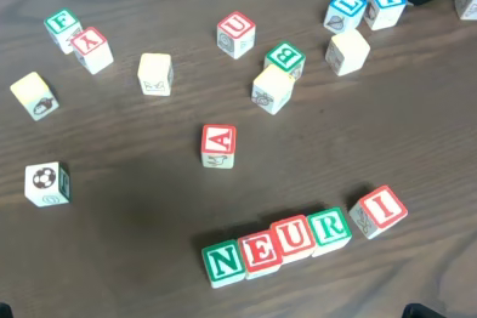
Please work out how wide the block at 378,211 is. In cm, please. Tell me briefly.
Just about 3.9 centimeters.

Which is the closer of the two, the white cube at 348,49 or the block at 378,211? Tell me briefly.
Should be the block.

